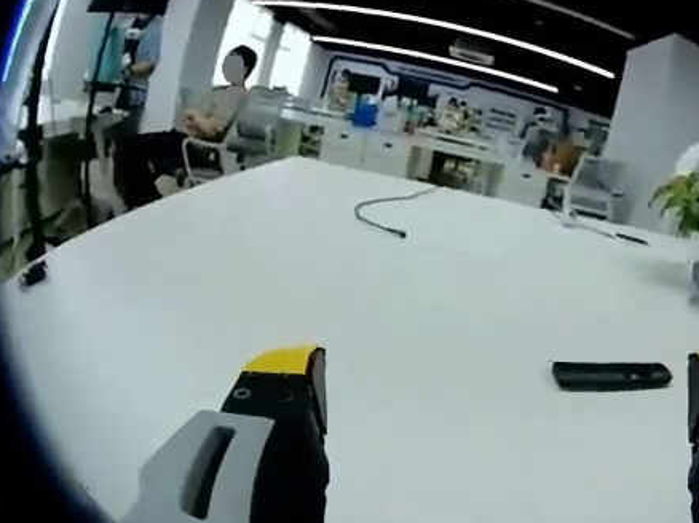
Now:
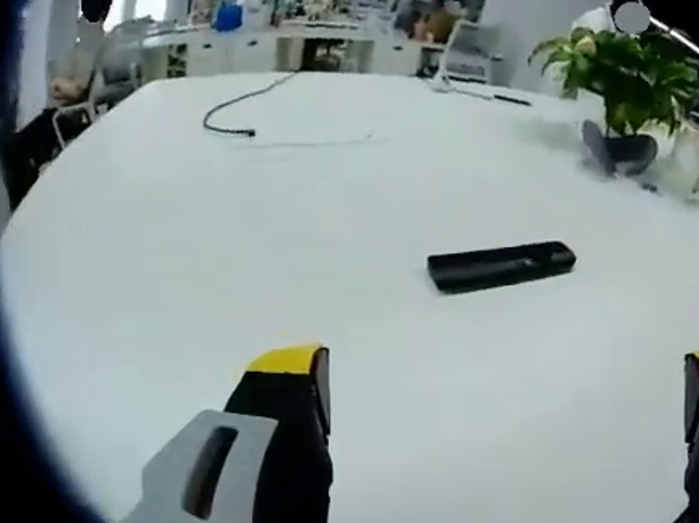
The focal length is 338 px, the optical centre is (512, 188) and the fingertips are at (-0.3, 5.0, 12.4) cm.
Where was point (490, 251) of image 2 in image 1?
[603, 364]
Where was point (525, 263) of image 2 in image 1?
[631, 377]
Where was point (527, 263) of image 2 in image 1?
[632, 377]
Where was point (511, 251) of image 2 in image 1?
[620, 366]
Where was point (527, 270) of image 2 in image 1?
[632, 383]
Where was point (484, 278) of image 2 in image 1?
[597, 385]
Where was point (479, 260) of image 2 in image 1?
[594, 370]
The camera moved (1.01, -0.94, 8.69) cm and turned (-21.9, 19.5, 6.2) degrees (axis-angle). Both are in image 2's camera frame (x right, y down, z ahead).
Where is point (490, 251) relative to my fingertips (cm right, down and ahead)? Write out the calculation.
Same point in image 1: (603, 364)
Lens distortion: too large to triangulate
Depth: about 32.2 cm
Right of the camera = (x - centre x) * depth / focal length = (490 - 512) * 32.2 / 338 = -2.1 cm
Down from the camera = (y - centre y) * depth / focal length = (251 - 188) * 32.2 / 338 = 6.0 cm
From the fingertips = (right, down, depth) - fingertips = (-2.1, 6.0, 32.2) - (-0.3, 5.0, 12.4) = (-1.8, 1.0, 19.8) cm
Would closing now pinch that exact spot? no
